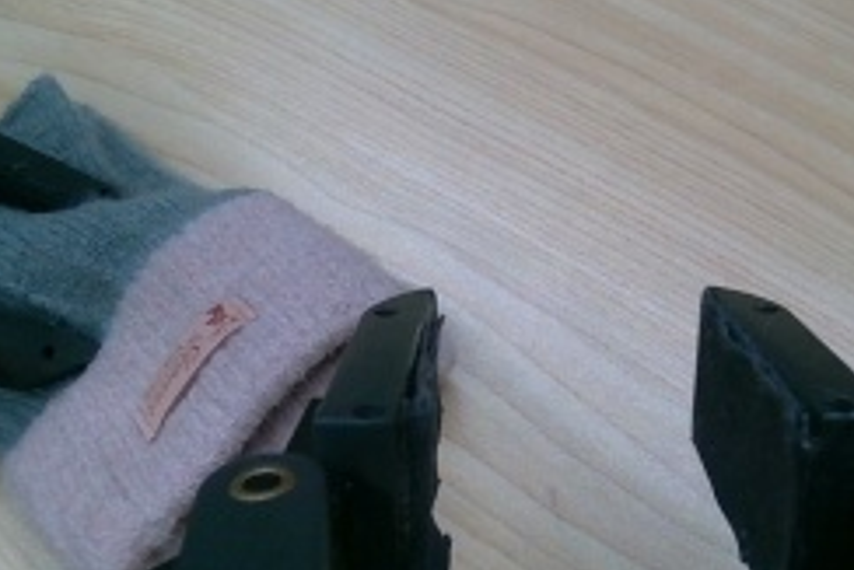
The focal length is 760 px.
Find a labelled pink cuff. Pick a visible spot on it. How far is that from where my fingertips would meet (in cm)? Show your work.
Where the fingertips would meet: pixel (566, 341), depth ≈ 11.2 cm
Labelled pink cuff: pixel (246, 298), depth ≈ 16.4 cm
Forward = object depth − fingertip depth = 16.4 − 11.2 = 5.2 cm
Right of the fingertips ≈ -6.5 cm
Down from the fingertips ≈ -0.6 cm
Total distance = √(forward² + right² + down²) = √(5.2² + (-6.5)² + (-0.6)²) = 8.3 cm
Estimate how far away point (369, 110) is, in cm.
23.3
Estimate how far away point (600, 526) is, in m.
0.172
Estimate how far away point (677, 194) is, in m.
0.217
